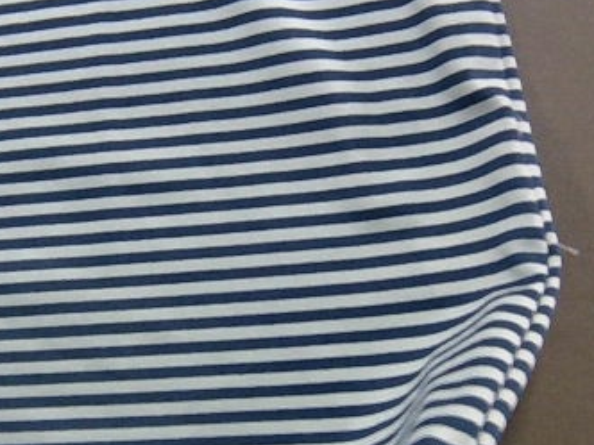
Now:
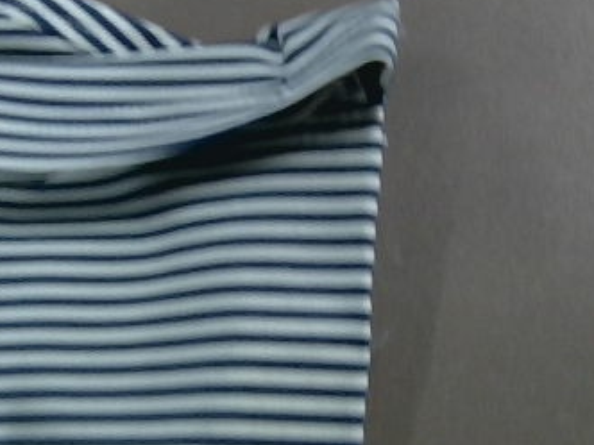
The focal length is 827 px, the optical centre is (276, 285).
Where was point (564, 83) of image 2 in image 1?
out of view
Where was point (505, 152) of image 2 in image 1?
out of view
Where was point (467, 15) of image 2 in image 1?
out of view
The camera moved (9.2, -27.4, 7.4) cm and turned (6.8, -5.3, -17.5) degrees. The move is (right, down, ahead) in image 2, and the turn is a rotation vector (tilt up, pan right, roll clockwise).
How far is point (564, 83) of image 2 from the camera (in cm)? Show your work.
Same point in image 1: out of view, so can't triangulate
Depth by eye ≈ 21.9 cm
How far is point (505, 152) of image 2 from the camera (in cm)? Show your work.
Same point in image 1: out of view, so can't triangulate
Depth by eye ≈ 21.7 cm
